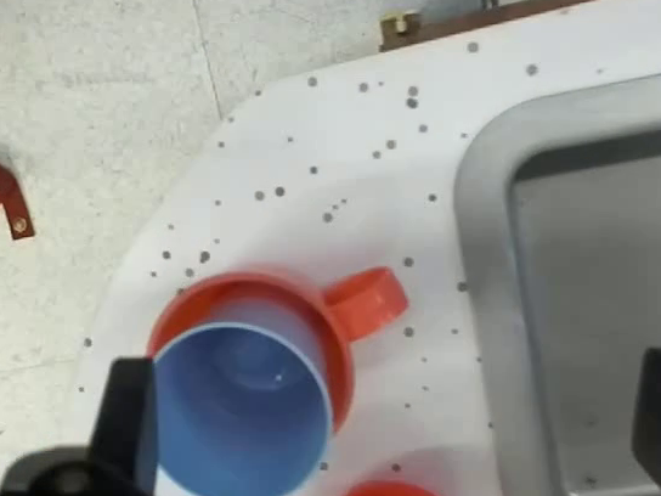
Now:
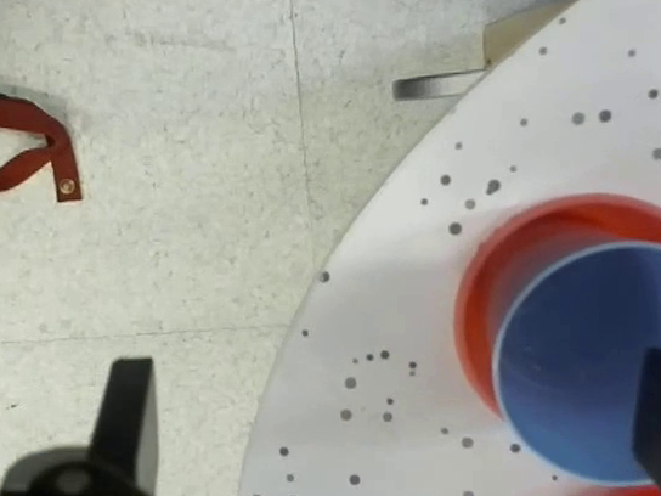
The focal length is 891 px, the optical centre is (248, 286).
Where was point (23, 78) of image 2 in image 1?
out of view
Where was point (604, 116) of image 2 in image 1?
[279, 191]
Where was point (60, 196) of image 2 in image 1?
[14, 234]
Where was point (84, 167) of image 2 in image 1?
[33, 205]
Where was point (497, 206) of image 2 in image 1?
[210, 271]
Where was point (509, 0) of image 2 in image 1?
[403, 5]
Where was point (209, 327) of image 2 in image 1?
hidden
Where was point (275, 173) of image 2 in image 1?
hidden
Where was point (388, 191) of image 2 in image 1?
[123, 268]
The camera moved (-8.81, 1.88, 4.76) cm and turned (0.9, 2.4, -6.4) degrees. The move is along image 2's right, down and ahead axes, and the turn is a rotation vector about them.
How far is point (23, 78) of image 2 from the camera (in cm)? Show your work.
Match in image 1: out of view, so can't triangulate
Depth by eye ≈ 81.8 cm
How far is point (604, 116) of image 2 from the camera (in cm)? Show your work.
Match in image 1: (279, 191)
Lens distortion: small
With the camera's turn undone = (279, 191) rotated by (-0.9, -2.4, 6.4) degrees = (251, 207)
Shift in x = 251 - 604 = -353 px
Pixels from centre = 251 - 248 = 3 px
Depth = (focal length * move right - pixels from centre * move ahead) / shift = (891 * (-8.81) - 3 * 4.76) / (-353) = (-7849.71 - 14.28) / (-353) = -7863.99 / (-353) = 22.3 cm
